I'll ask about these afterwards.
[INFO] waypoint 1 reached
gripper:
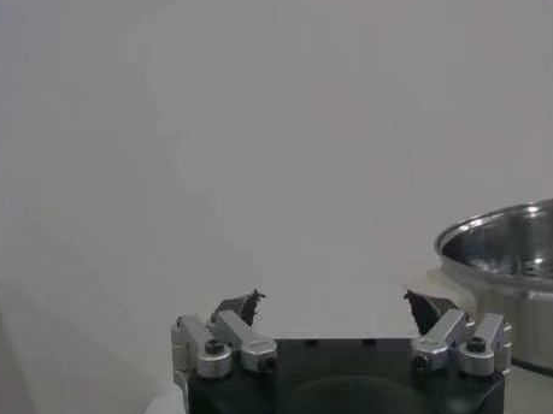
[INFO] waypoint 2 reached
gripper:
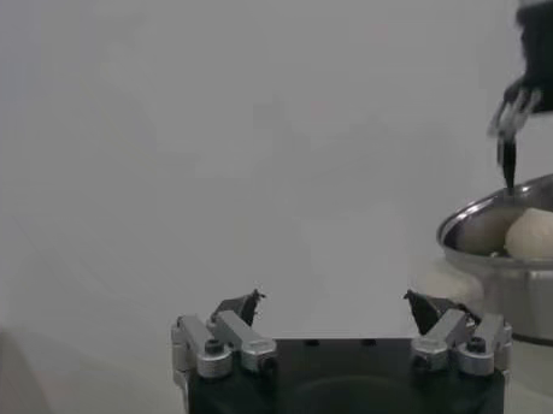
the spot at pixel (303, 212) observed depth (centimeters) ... 66
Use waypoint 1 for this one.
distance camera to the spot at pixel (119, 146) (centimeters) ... 63
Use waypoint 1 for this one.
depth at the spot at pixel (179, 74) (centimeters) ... 61
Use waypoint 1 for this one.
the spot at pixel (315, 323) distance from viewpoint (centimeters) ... 67
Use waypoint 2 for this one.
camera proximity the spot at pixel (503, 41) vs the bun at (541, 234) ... bun at (541, 234)
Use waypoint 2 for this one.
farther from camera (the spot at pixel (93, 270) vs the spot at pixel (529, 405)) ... spot at pixel (93, 270)
